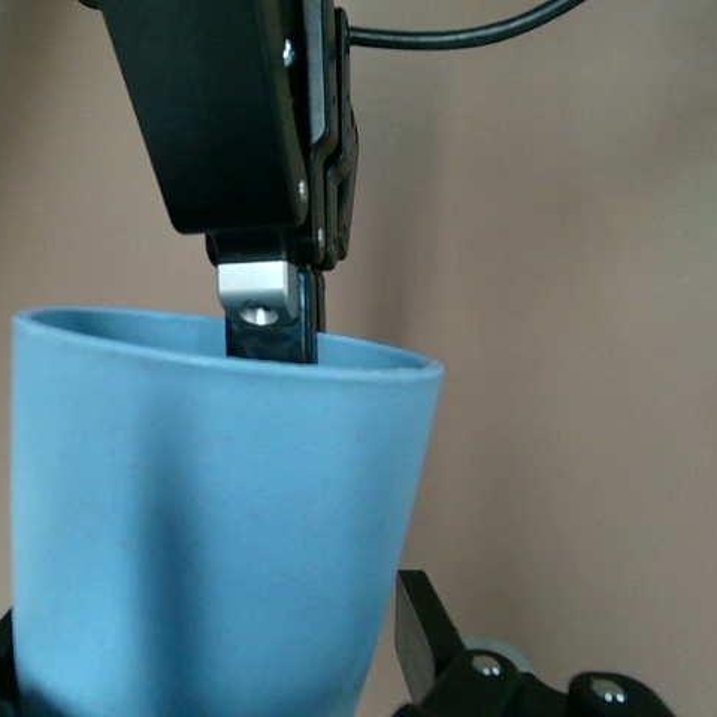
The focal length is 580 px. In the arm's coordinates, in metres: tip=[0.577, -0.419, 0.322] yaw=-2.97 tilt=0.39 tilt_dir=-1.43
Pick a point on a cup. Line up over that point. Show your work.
Cup: at (218, 523)
Going straight down, the gripper lands at: (238, 583)
Error right in the picture ≈ 0.000 m
Error up in the picture ≈ 0.014 m
Picture right, in the arm's axes = (cos(yaw), sin(yaw)) = (cos(-2.97), sin(-2.97)) = (-0.985, -0.171)
Picture up, in the arm's axes = (-sin(yaw), cos(yaw)) = (0.171, -0.985)
Move = error right · picture right + error up · picture up = 0.000 · (-0.985, -0.171) + 0.014 · (0.171, -0.985) = (0.002, -0.014) m
New position = tip + move = (0.577, -0.419) + (0.002, -0.014) = (0.579, -0.433) m
Length of the move = √(0.002² + (-0.014)²) = 0.014 m
Lined up to begin with (within 0.02 m)? 0.014 < 0.02, so yes
